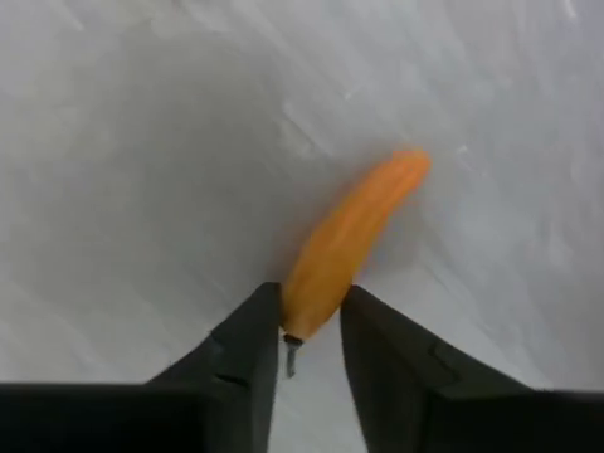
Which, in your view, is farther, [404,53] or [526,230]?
[526,230]

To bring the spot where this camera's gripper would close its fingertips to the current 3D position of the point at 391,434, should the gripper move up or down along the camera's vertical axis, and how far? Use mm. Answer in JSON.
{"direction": "down", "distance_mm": 19}

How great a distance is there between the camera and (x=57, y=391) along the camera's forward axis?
3.3 cm

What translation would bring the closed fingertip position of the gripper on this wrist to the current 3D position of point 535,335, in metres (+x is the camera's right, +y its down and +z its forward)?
(0.063, 0.012, 0.011)

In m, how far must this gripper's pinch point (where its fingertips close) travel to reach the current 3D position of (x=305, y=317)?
0.015

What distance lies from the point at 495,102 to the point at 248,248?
6.5 cm

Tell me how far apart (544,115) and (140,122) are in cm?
9.1

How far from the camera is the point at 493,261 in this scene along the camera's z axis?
0.356 feet

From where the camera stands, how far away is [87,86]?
0.074 m

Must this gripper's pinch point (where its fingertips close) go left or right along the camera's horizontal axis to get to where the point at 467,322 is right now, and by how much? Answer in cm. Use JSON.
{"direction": "right", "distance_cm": 4.1}

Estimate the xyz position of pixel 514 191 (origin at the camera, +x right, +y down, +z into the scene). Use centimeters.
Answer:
(5.2, -0.8, 10.3)

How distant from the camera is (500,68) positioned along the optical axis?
9.3cm

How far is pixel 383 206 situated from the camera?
92mm

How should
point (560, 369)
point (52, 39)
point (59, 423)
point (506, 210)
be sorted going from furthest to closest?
point (560, 369) → point (506, 210) → point (52, 39) → point (59, 423)

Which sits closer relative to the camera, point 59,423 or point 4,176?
point 59,423

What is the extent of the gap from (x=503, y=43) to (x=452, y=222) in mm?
41

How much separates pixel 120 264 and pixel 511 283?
99 mm

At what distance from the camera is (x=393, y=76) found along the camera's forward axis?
0.287ft

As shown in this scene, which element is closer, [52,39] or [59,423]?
[59,423]

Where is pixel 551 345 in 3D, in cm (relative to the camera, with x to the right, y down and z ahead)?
(7.2, 3.5, 12.3)

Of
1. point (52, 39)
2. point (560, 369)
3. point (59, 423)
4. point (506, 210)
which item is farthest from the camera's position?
point (560, 369)

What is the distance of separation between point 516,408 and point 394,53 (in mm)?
69

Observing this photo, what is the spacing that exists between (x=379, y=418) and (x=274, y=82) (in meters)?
0.070

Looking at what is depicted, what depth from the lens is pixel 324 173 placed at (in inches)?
3.56

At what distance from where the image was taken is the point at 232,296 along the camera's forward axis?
0.094 m

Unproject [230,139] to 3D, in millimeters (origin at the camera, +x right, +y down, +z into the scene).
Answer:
(-15, -18, 83)

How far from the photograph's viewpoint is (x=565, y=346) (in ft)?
0.408
